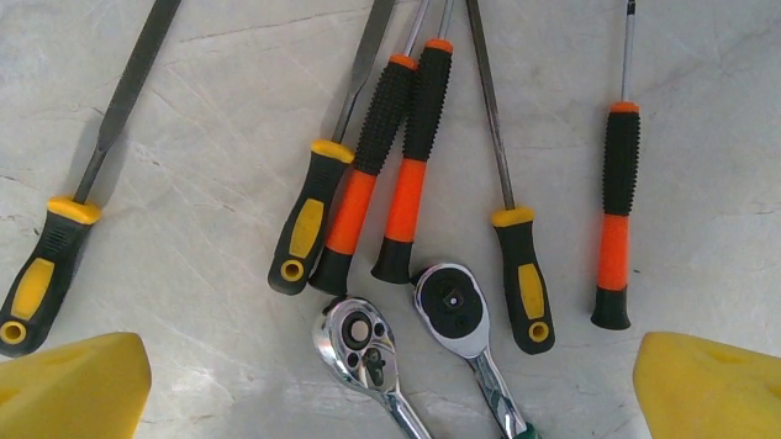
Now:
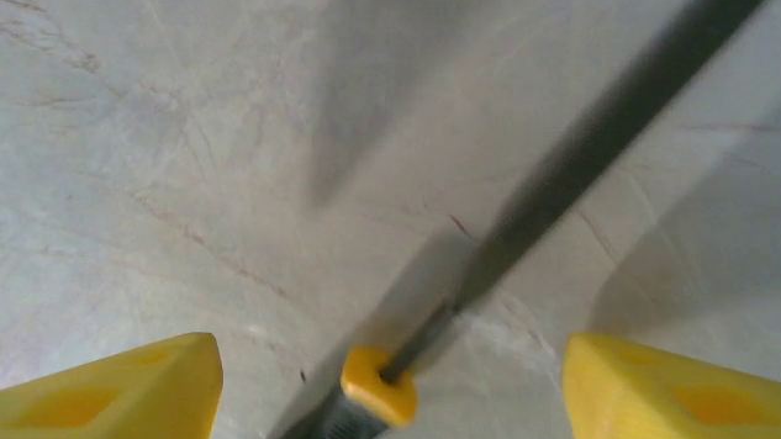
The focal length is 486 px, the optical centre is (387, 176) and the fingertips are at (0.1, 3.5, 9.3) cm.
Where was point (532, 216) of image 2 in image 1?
[125, 96]
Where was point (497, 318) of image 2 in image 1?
[134, 158]
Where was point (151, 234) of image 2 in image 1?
out of view
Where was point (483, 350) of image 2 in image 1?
[134, 180]
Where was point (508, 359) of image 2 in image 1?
[149, 181]
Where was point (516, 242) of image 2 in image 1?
[122, 110]
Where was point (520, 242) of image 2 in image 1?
[124, 110]
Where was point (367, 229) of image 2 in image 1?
[51, 126]
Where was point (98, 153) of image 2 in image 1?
out of view
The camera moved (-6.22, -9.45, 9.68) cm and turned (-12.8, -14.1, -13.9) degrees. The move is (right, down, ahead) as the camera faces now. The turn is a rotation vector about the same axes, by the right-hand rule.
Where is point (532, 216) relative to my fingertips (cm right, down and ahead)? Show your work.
Same point in image 1: (125, 96)
Lens distortion: small
With the camera's turn undone = (125, 96) rotated by (12.8, 14.1, 13.9) degrees = (288, -55)
Disparity in y = -55 - 216 = -271 px
Pixels from centre = -55 - 176 = -231 px
Depth = (focal length * move down - pixels from centre * move ahead) / disparity = (486 * (-9.45) - (-231) * 9.68) / (-271) = (-4592.7 - (-2236.08)) / (-271) = -2356.62 / (-271) = 8.7 cm
Right of the camera = (x - centre x) * depth / focal length = (532 - 387) * 8.7 / 486 = 2.6 cm
Down from the camera = (y - centre y) * depth / focal length = (216 - 176) * 8.7 / 486 = 0.7 cm
Offset = (right, down, depth) - fingertips = (2.6, 0.7, 8.7) - (0.1, 3.5, 9.3) = (2.5, -2.8, -0.6) cm
Between the fingers? no
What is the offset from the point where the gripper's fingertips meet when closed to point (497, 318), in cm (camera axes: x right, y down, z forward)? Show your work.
Same point in image 1: (134, 158)
Lens distortion: small
With the camera's turn undone = (134, 158) rotated by (12.8, 14.1, 13.9) degrees = (287, 9)
Disparity in y = 9 - 318 = -309 px
Pixels from centre = 9 - 176 = -167 px
Depth = (focal length * move down - pixels from centre * move ahead) / disparity = (486 * (-9.45) - (-167) * 9.68) / (-309) = (-4592.7 - (-1616.56)) / (-309) = -2976.14 / (-309) = 9.6 cm
Right of the camera = (x - centre x) * depth / focal length = (497 - 387) * 9.6 / 486 = 2.2 cm
Down from the camera = (y - centre y) * depth / focal length = (318 - 176) * 9.6 / 486 = 2.8 cm
Offset = (right, down, depth) - fingertips = (2.2, 2.8, 9.6) - (0.1, 3.5, 9.3) = (2.1, -0.7, 0.3) cm
Between the fingers? maybe
